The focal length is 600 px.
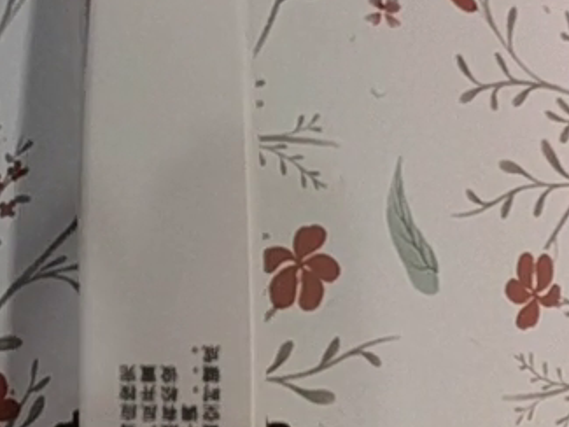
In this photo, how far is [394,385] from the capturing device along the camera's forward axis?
0.435 feet

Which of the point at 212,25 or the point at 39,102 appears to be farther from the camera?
the point at 39,102

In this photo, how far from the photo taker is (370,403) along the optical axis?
13.1 centimetres

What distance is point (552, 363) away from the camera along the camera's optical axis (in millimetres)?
145

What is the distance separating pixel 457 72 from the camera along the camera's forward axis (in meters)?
0.149

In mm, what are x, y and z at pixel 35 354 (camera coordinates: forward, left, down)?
(114, 50, 30)

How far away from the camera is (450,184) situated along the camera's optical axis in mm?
144

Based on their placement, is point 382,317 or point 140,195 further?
point 382,317

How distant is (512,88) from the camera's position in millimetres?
153

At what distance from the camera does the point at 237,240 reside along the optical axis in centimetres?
9.0

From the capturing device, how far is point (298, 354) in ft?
0.420

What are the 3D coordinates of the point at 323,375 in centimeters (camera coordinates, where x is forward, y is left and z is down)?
(12.9, -0.9, 3.5)

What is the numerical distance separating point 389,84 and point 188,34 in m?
0.064

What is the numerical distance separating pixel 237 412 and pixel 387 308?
0.190 ft

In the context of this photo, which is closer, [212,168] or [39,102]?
[212,168]

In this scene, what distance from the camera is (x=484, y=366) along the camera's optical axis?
13.9cm

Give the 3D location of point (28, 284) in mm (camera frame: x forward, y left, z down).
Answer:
(115, 52, 16)

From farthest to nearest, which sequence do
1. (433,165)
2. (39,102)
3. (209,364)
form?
(433,165) > (39,102) > (209,364)

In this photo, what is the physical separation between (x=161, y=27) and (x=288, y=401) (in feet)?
0.267

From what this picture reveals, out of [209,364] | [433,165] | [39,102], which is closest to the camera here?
[209,364]

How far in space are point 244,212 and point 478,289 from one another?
0.076 m

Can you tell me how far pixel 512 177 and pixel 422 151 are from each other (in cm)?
2.7

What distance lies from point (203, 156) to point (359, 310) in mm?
59
